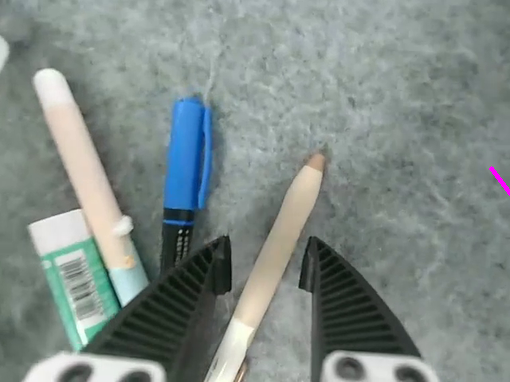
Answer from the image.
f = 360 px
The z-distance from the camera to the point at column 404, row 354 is 0.08 m.
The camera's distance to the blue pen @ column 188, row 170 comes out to 0.14 m.
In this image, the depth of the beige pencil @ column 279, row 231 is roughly 0.14 m.
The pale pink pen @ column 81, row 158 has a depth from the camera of 0.14 m.
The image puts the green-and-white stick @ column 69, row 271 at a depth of 0.13 m.
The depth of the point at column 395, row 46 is 0.13 m.
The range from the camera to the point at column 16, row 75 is 0.15 m.
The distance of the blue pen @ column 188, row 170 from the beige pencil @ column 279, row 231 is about 0.04 m.
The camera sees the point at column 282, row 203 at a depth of 0.14 m.
